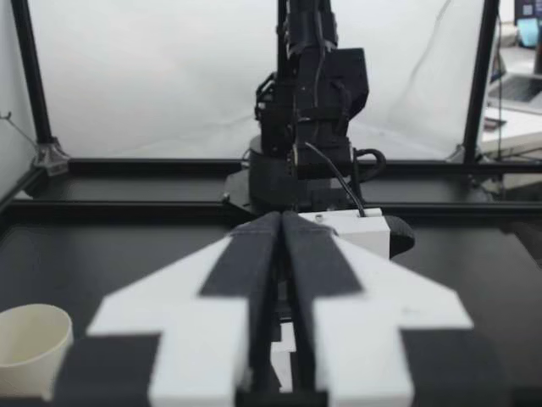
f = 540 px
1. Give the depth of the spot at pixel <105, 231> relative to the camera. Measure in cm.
71.2 centimetres
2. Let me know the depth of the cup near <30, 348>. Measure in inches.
18.1 inches
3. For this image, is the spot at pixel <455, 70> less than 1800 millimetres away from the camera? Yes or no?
Yes
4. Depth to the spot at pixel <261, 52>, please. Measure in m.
0.871 metres
